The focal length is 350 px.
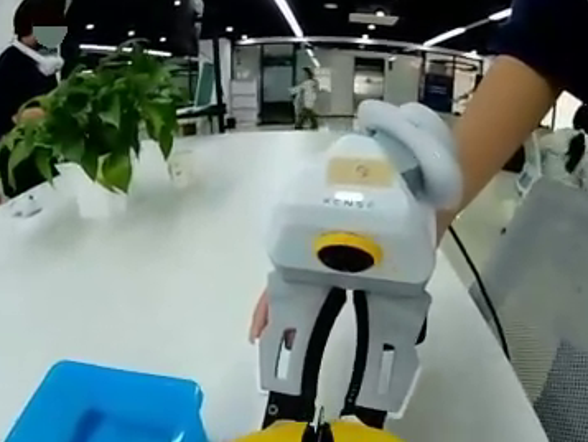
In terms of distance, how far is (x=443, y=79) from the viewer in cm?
529.0

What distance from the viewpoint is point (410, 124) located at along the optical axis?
14.8cm

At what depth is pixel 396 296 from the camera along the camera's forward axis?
0.548 ft

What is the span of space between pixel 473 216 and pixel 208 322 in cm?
303.0

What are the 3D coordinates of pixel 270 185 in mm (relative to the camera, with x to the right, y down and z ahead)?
(-54, -83, 802)

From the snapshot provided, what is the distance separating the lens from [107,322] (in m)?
0.327

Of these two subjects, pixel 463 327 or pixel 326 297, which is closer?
pixel 326 297

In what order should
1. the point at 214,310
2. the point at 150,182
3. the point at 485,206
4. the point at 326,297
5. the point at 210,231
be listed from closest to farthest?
the point at 326,297 → the point at 214,310 → the point at 210,231 → the point at 150,182 → the point at 485,206

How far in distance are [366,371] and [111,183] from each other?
1.854 ft

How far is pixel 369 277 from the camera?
0.499 ft

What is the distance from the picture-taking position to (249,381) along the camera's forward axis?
0.259m

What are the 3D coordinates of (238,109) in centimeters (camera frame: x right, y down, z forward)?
(-97.5, -194.4, 577.5)

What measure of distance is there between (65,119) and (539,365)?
764 millimetres

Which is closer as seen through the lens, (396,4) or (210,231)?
(210,231)

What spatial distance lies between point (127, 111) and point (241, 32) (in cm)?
573.6

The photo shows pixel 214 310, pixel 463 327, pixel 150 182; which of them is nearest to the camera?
pixel 463 327

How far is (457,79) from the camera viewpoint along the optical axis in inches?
206.86

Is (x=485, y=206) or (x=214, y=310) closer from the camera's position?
(x=214, y=310)

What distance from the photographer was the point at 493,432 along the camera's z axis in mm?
190

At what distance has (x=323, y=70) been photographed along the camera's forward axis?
5.486 metres

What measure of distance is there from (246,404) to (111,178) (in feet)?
1.595

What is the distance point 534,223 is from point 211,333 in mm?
364

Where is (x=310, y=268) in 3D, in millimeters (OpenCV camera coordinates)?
(7, 21, 154)
